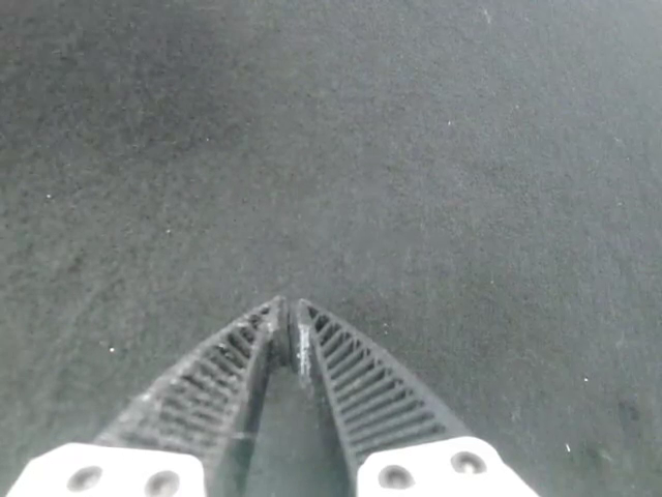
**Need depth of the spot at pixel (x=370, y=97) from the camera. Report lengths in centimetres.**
22.5 cm.

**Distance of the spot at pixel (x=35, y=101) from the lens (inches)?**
7.1 in.

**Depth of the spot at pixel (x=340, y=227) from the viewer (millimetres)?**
194 mm.

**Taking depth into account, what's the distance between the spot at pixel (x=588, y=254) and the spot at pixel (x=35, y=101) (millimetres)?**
245 mm.

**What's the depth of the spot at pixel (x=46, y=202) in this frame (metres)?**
0.166 m.

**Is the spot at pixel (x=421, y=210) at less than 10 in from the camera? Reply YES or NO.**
YES.

